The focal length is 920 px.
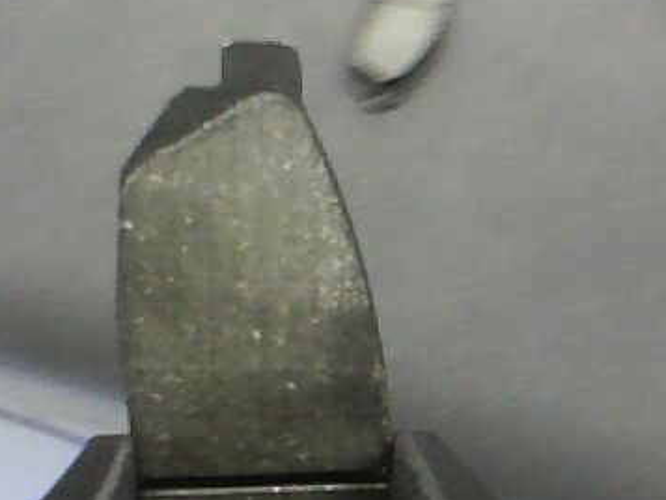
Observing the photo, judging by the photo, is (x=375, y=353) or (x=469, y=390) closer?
(x=375, y=353)

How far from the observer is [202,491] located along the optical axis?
11.6 cm

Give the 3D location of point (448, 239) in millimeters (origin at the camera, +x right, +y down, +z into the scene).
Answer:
(49, -4, 403)

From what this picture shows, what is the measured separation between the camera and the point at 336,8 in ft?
1.578

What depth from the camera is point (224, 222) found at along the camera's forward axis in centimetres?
11.5

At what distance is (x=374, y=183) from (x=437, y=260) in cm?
4.8

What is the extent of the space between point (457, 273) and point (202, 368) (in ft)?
0.941

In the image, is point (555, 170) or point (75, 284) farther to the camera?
point (555, 170)

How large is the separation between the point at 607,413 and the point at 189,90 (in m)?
0.281

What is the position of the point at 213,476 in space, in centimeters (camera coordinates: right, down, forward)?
(-1.5, 2.9, 11.6)

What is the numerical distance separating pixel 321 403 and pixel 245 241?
2.3 cm

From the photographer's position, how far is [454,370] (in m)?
0.369

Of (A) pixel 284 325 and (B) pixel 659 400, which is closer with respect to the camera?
(A) pixel 284 325

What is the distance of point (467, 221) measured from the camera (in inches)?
16.09

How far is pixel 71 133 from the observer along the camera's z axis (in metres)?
0.431

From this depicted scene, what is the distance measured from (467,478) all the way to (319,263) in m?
0.032

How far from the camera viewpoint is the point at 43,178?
41.7cm

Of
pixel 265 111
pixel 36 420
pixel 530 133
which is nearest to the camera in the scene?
pixel 265 111

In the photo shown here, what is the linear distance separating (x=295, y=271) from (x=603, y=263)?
0.304 m

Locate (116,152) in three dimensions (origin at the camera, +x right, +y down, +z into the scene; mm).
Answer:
(-101, -46, 425)

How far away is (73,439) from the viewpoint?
121.0 centimetres

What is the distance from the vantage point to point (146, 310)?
0.114 m

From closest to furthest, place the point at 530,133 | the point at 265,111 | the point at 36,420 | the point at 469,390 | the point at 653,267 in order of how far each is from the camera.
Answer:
1. the point at 265,111
2. the point at 469,390
3. the point at 653,267
4. the point at 530,133
5. the point at 36,420
